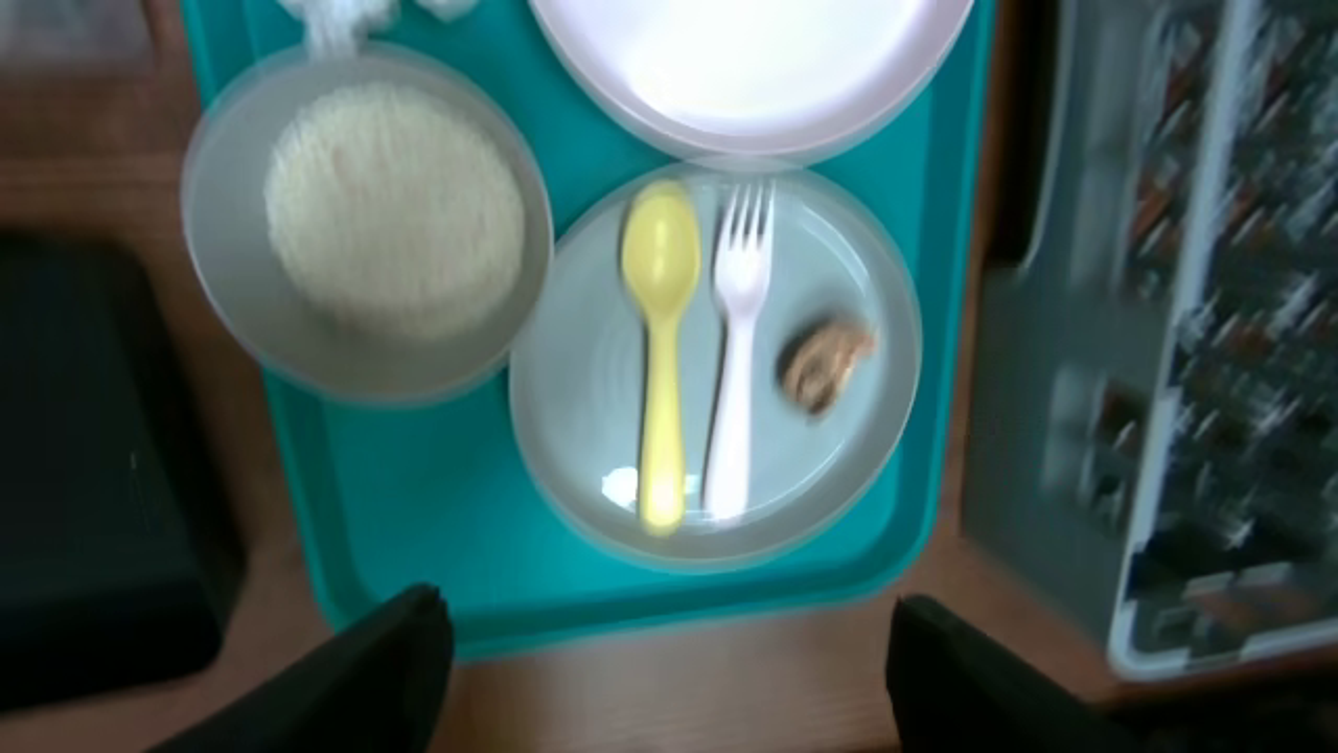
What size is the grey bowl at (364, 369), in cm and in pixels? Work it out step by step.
Real size: about 12.0 cm
Edge pixels: (187, 233), (551, 216)
Size in the image = sqrt((551 - 187)^2 + (233 - 216)^2) = 364 px
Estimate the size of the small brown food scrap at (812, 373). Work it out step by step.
Real size: about 4.3 cm
Edge pixels: (793, 401), (849, 323)
Size in the image = sqrt((849 - 793)^2 + (401 - 323)^2) = 96 px
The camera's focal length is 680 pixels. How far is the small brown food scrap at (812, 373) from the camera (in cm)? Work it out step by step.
Distance = focal length * real size / size in the image = 680 * 4.3 / 96 = 30.5 cm
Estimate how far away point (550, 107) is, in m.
0.27
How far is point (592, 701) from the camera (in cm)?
37.0
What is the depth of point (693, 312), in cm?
30.4
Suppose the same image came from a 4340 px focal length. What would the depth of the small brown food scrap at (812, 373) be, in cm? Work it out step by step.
Distance = focal length * real size / size in the image = 4340 * 4.3 / 96 = 194.4 cm
